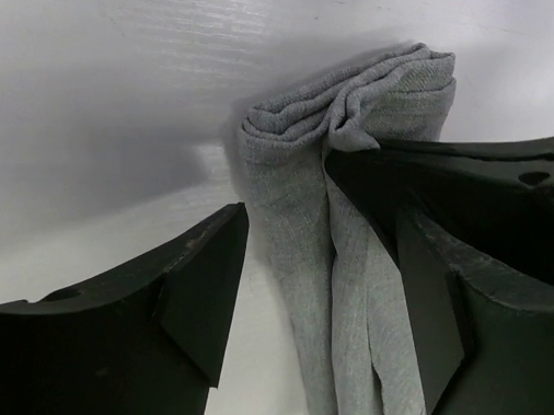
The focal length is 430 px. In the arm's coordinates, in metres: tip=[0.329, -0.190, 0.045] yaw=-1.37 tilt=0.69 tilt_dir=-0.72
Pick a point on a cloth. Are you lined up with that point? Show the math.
Cloth: pixel (339, 280)
Spot straight below the gripper: (281, 177)
Offset right in the picture ~ 0.021 m
Offset up in the picture ~ -0.058 m
Picture right, in the arm's axes = (cos(yaw), sin(yaw)) = (cos(-1.37), sin(-1.37)) = (0.199, -0.980)
Picture up, in the arm's axes = (-sin(yaw), cos(yaw)) = (0.980, 0.199)
Move = offset right * picture right + offset up * picture up = 0.021 * (0.199, -0.980) + (-0.058) * (0.980, 0.199) = (-0.053, -0.032) m
New position = tip + move = (0.329, -0.190) + (-0.053, -0.032) = (0.276, -0.222) m
Length of the move = sqrt((-0.053)**2 + (-0.032)**2) = 0.062 m
Lined up (within 0.02 m)? 0.062 >= 0.02, so no
